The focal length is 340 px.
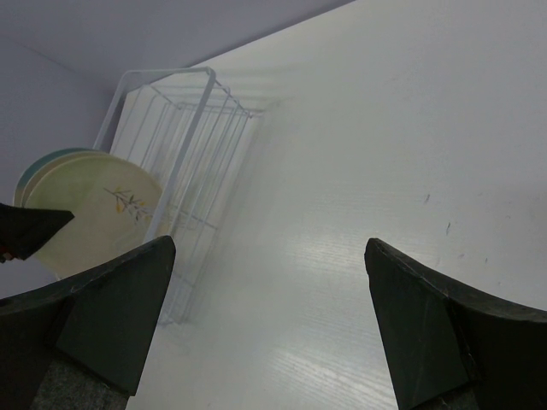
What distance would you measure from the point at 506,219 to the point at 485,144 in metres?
0.076

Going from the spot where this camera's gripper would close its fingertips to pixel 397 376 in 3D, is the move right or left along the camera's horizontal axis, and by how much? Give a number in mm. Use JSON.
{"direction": "right", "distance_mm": 43}

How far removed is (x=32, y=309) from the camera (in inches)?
2.69

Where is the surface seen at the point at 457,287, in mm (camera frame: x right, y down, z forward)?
(47, 22, 89)

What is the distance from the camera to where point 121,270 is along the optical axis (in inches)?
4.01

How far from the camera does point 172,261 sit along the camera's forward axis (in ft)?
0.480

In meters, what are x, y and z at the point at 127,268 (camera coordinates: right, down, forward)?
(-0.048, 0.021, 0.105)

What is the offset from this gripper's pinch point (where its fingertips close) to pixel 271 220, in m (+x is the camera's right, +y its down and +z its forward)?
(-0.007, 0.006, 0.317)

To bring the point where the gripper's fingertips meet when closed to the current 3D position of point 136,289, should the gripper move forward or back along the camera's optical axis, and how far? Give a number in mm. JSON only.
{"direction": "back", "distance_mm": 38}

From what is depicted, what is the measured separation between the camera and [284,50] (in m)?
0.542

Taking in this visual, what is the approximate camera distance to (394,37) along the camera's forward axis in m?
0.416

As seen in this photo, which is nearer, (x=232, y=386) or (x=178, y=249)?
(x=232, y=386)

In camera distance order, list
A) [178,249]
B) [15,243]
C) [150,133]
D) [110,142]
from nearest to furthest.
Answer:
1. [15,243]
2. [178,249]
3. [150,133]
4. [110,142]

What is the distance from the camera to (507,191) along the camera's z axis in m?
0.300

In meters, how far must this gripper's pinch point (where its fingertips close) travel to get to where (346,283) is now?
0.248

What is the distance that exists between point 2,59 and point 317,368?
0.921 meters

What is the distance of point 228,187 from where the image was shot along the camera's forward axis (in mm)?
542

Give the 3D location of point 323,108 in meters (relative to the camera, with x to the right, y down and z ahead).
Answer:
(0.059, -0.131, 0.460)

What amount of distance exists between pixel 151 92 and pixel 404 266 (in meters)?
0.843

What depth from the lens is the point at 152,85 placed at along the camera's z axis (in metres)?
0.814

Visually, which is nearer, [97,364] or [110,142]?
[97,364]

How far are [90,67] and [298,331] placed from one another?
807mm

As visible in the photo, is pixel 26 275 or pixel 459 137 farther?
pixel 26 275

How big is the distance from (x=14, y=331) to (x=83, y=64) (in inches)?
36.75

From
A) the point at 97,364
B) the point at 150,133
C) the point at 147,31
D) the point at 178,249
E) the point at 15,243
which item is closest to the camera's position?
the point at 97,364

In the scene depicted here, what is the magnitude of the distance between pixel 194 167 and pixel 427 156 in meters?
0.409

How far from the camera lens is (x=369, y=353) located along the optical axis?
0.338 m
